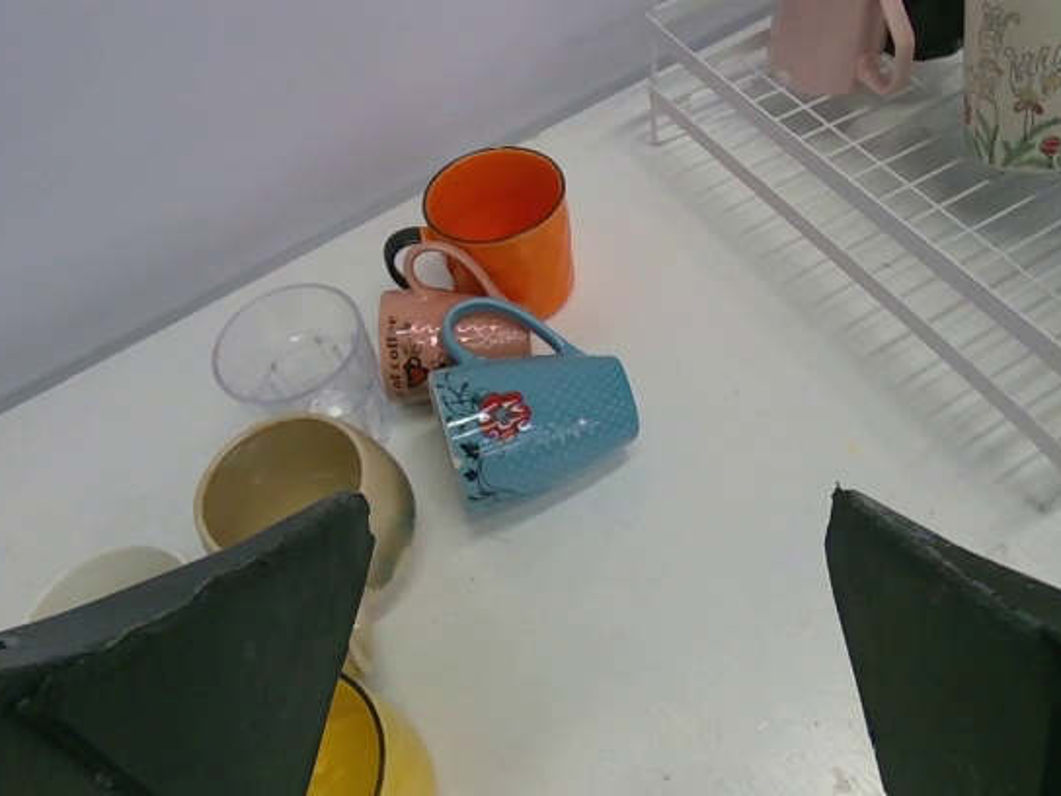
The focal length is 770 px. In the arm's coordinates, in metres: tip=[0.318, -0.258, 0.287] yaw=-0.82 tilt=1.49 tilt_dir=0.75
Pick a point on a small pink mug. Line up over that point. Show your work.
Small pink mug: at (428, 328)
Going straight down, the gripper lands at: (641, 770)
Offset right in the image: about -0.115 m
Offset up in the image: about 0.224 m
Image right, in the arm's axes = (cos(yaw), sin(yaw)) = (cos(-0.82), sin(-0.82)) = (0.682, -0.731)
Image up, in the arm's axes = (-sin(yaw), cos(yaw)) = (0.731, 0.682)
Move = offset right * image right + offset up * image up = -0.115 * (0.682, -0.731) + 0.224 * (0.731, 0.682) = (0.085, 0.237) m
New position = tip + move = (0.318, -0.258) + (0.085, 0.237) = (0.403, -0.021) m
Length of the move = sqrt(0.085^2 + 0.237^2) = 0.252 m
Lined up to begin with (within 0.02 m)? 0.252 >= 0.02, so no
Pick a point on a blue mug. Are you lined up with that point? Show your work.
Blue mug: at (539, 428)
Going straight down, the gripper lands at: (641, 770)
Offset right in the image: about -0.046 m
Offset up in the image: about 0.151 m
Image right, in the arm's axes = (cos(yaw), sin(yaw)) = (cos(-0.82), sin(-0.82)) = (0.682, -0.731)
Image up, in the arm's axes = (-sin(yaw), cos(yaw)) = (0.731, 0.682)
Move = offset right * image right + offset up * image up = -0.046 * (0.682, -0.731) + 0.151 * (0.731, 0.682) = (0.079, 0.137) m
New position = tip + move = (0.318, -0.258) + (0.079, 0.137) = (0.397, -0.121) m
Length of the move = sqrt(0.079^2 + 0.137^2) = 0.158 m
Lined up (within 0.02 m)? 0.158 >= 0.02, so no
